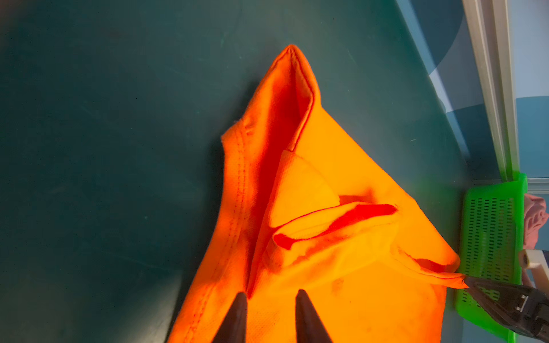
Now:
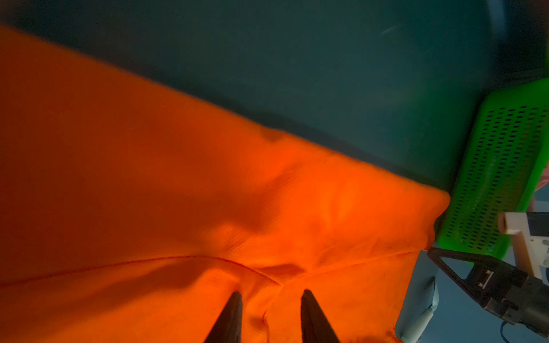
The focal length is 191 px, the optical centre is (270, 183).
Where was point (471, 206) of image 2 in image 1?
[477, 273]
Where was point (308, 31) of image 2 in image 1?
[386, 134]
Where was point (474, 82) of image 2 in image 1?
[456, 178]
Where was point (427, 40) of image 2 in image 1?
[428, 147]
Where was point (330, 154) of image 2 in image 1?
[396, 192]
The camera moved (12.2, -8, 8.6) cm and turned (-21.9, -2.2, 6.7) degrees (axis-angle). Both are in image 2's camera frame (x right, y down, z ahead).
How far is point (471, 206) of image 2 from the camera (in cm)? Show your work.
In image 1: (477, 273)
Lens distortion: small, but non-square pixels can throw off triangulation
Estimated depth ≈ 37.4 cm
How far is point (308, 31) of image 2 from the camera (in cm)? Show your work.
In image 1: (386, 134)
Lens distortion: small, but non-square pixels can throw off triangulation
Estimated depth ≈ 10.9 cm
